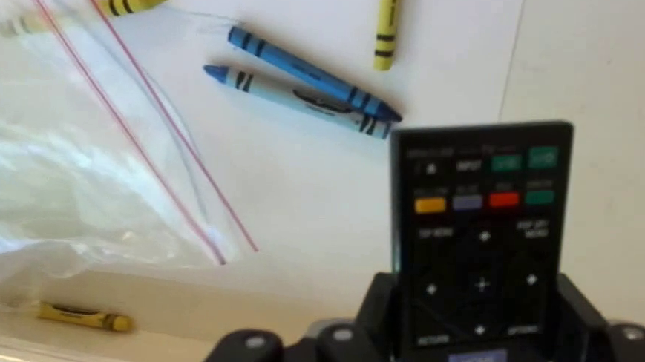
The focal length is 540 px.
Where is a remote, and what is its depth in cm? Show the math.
Location: (481, 175)
Opposite edges: (394, 271), (557, 271)
Size in pixels = 557 - 394 = 163 px
True size ≈ 4.7 cm
Depth = focal length × true size / size in pixels = 540 × 4.7 / 163 = 15.6 cm
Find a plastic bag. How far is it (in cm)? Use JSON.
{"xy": [52, 184], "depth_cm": 29.5}
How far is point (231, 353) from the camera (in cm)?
11.4
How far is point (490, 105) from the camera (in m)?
0.246
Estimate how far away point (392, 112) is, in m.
0.248
